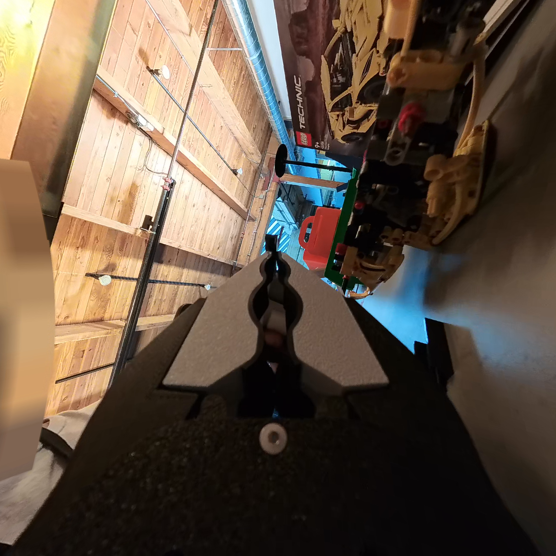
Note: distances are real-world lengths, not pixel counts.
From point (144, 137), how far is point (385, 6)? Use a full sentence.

The vector from point (144, 137) to point (385, 6) has a length of 3.43 metres.

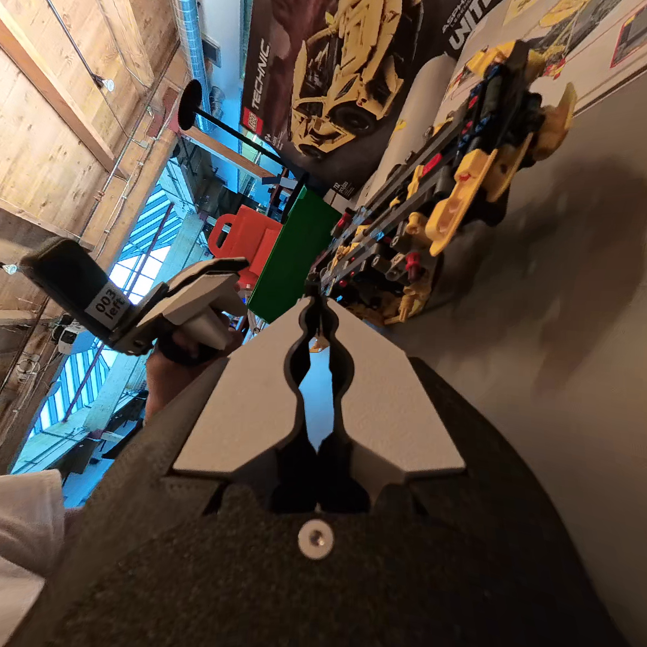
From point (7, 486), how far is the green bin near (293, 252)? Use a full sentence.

The vector from point (7, 486) to the green bin near (293, 252) has a length of 0.52 metres.

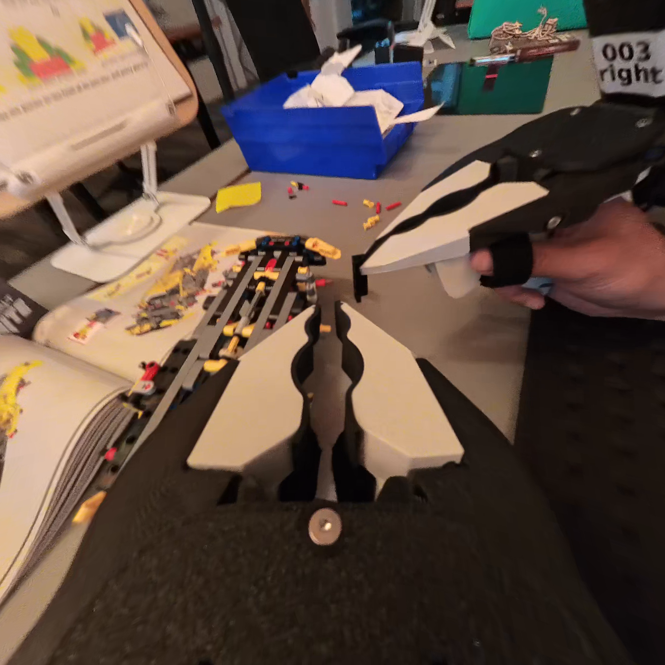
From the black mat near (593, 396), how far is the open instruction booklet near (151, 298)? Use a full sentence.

The vector from the black mat near (593, 396) to the open instruction booklet near (151, 298) has a length of 0.43 metres.

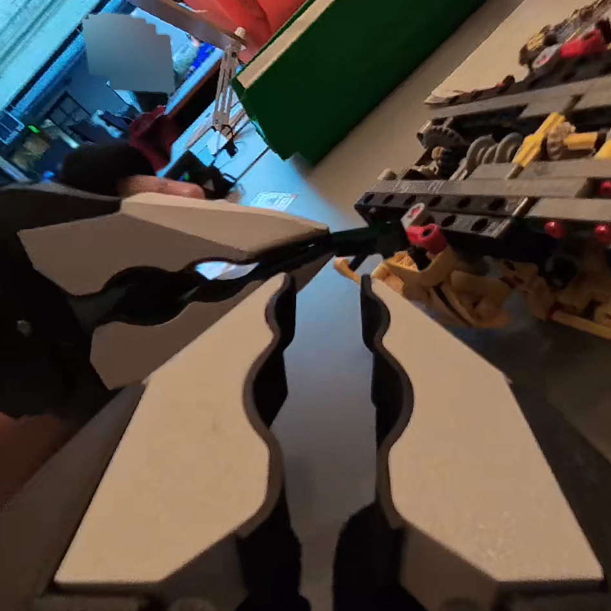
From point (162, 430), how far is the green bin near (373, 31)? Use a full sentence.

The vector from point (162, 430) to the green bin near (373, 31) has a length of 0.52 metres.

